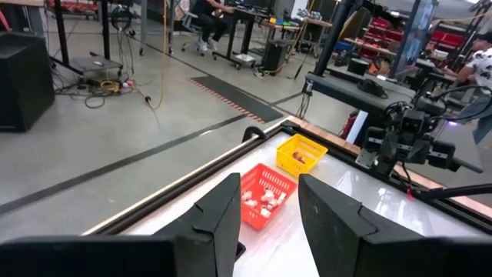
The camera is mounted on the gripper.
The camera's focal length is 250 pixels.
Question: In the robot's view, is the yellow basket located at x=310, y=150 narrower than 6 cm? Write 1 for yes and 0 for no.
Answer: 0

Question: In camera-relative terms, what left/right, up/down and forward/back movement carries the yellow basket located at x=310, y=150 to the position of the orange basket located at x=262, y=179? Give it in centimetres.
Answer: left 16.4 cm, down 6.8 cm, back 17.2 cm

